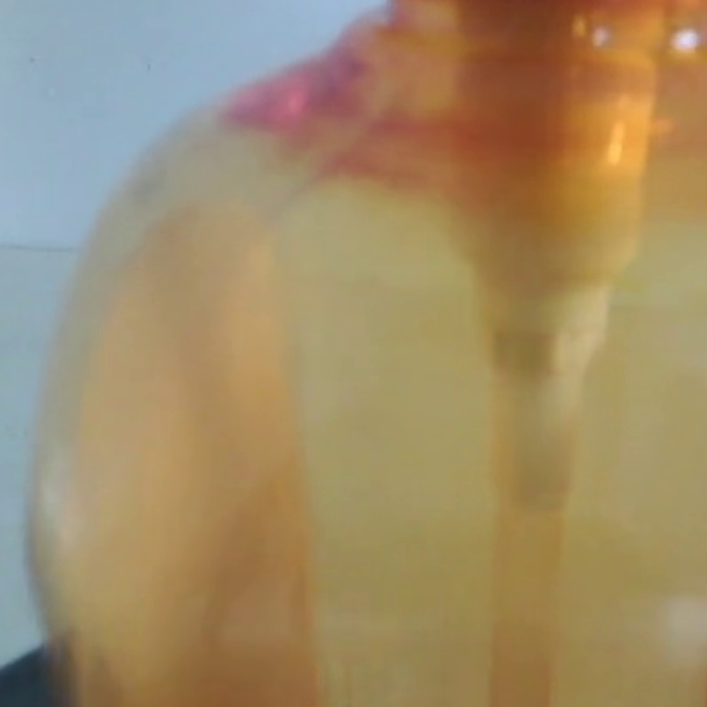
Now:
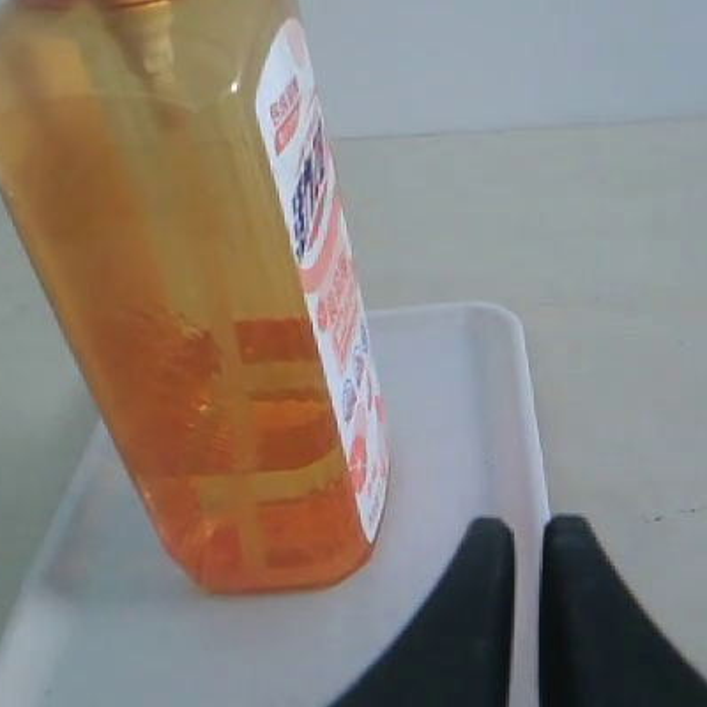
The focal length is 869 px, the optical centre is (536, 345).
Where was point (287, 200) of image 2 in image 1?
out of view
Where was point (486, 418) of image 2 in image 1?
out of view
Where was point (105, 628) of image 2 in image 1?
out of view
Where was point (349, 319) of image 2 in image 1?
out of view
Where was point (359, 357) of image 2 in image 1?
out of view
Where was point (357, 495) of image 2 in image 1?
out of view
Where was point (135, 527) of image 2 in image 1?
out of view
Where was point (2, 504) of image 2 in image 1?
out of view
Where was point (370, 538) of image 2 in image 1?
out of view
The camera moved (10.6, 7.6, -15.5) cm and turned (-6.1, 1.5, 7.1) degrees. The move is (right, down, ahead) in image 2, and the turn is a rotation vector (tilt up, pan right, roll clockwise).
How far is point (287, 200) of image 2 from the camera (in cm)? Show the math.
Match in image 1: out of view, so can't triangulate
Estimated depth ~ 24.8 cm
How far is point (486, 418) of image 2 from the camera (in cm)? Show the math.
Match in image 1: out of view, so can't triangulate
Estimated depth ~ 40.8 cm
